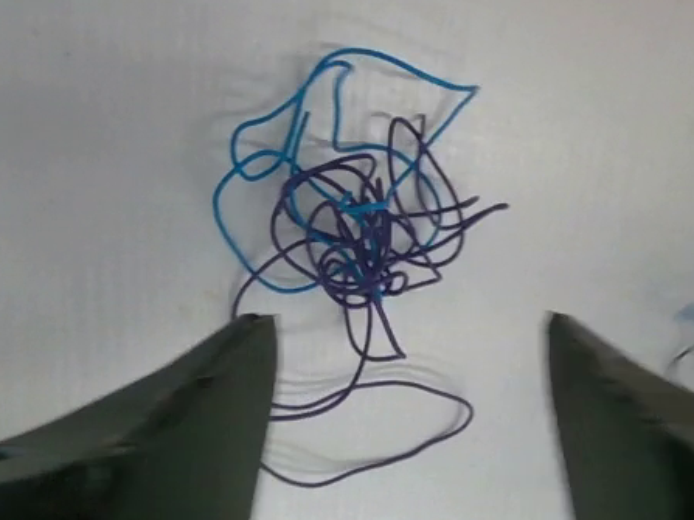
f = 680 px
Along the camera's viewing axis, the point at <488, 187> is 26.1 centimeters out.
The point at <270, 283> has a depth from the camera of 25.4 centimeters.
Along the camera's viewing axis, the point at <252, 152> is 24.0 centimeters out.
